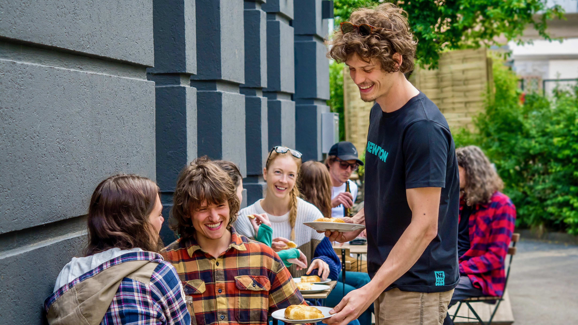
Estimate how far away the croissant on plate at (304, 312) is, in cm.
260.5
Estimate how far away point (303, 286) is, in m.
3.611
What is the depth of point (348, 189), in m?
5.891
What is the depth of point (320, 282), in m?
3.814
